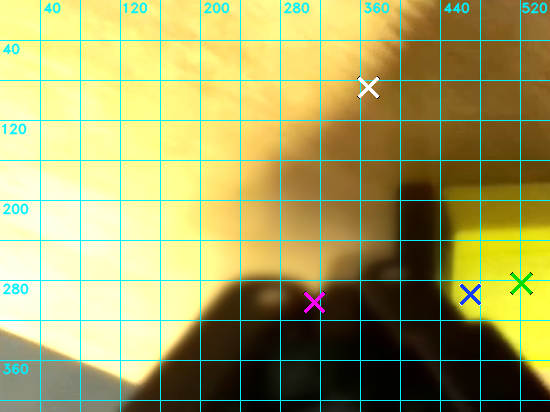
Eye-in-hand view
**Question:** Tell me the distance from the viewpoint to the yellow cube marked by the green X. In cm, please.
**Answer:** about 14.9 cm

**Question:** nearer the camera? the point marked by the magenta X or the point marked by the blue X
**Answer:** the point marked by the magenta X

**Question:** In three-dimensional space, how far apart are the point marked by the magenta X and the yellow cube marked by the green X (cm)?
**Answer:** about 5.2 cm

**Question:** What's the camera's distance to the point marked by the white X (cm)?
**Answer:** about 15.4 cm

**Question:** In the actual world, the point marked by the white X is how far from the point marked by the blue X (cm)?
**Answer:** about 4.7 cm

